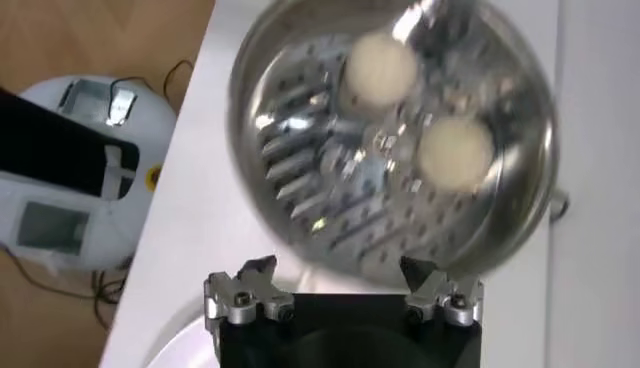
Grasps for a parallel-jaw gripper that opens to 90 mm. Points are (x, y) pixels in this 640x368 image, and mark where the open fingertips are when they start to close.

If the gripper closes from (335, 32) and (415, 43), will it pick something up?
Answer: No

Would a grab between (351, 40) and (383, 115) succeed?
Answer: Yes

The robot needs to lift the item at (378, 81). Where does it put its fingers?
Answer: [[341, 54], [414, 96]]

